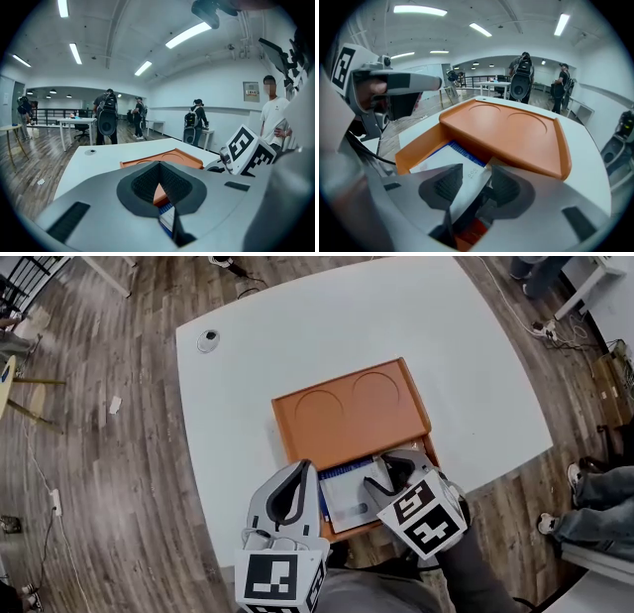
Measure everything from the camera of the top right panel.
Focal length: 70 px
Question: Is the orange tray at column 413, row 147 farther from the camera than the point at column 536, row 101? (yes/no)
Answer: no

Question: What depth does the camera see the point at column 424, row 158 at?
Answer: about 5.7 in

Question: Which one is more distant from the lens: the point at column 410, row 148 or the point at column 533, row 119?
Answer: the point at column 533, row 119

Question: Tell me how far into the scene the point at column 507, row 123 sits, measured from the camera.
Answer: about 5.3 in

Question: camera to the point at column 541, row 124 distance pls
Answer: about 4.8 in

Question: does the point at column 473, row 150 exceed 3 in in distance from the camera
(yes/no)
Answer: yes

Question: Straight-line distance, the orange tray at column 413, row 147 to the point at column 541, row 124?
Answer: about 10.4 in

